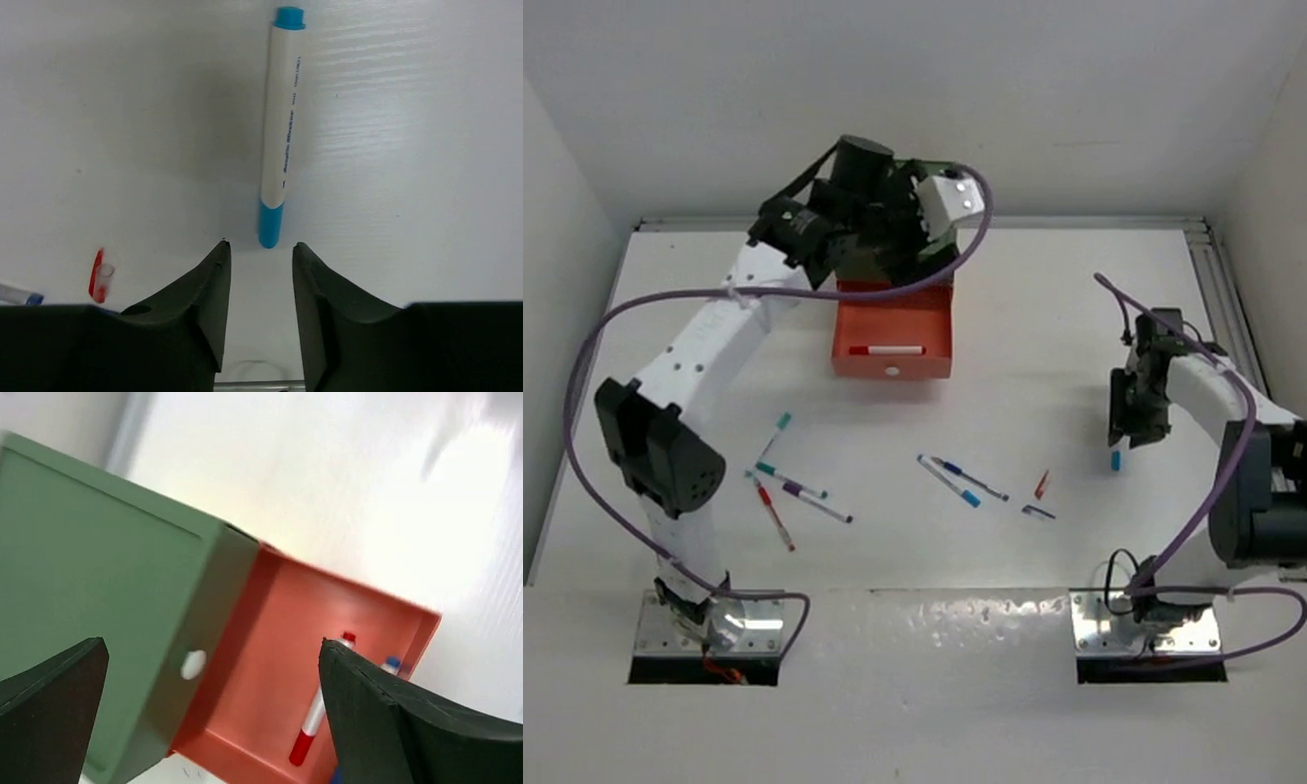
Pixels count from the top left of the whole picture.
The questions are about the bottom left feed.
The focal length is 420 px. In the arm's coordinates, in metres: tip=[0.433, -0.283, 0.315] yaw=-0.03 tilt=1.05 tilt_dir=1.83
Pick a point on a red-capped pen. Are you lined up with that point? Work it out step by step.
Red-capped pen: pixel (315, 719)
Spot straight below the gripper: (352, 643)
Gap right in the picture ≈ -0.020 m
Gap up in the picture ≈ -0.063 m
Picture right, in the arm's axes = (cos(yaw), sin(yaw)) = (cos(-0.03), sin(-0.03)) = (1.000, -0.030)
Picture up, in the arm's axes = (-sin(yaw), cos(yaw)) = (0.030, 1.000)
Move = gap right × picture right + gap up × picture up = -0.020 × (1.000, -0.030) + (-0.063) × (0.030, 1.000) = (-0.022, -0.062) m
Goal = tip + move = (0.433, -0.283) + (-0.022, -0.062) = (0.411, -0.345) m
Length of the move = √((-0.022)² + (-0.062)²) = 0.066 m
Lined up (within 0.02 m)? 0.066 ≥ 0.02, so no
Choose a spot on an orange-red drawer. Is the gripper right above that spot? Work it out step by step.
Orange-red drawer: pixel (256, 693)
Spot straight below the gripper: (352, 643)
Gap right in the picture ≈ -0.073 m
Gap up in the picture ≈ -0.042 m
Picture right, in the arm's axes = (cos(yaw), sin(yaw)) = (cos(-0.03), sin(-0.03)) = (1.000, -0.030)
Picture up, in the arm's axes = (-sin(yaw), cos(yaw)) = (0.030, 1.000)
Move = gap right × picture right + gap up × picture up = -0.073 × (1.000, -0.030) + (-0.042) × (0.030, 1.000) = (-0.074, -0.040) m
Goal = tip + move = (0.433, -0.283) + (-0.074, -0.040) = (0.359, -0.323) m
Length of the move = √((-0.074)² + (-0.040)²) = 0.084 m
Lined up (within 0.02 m)? 0.084 ≥ 0.02, so no
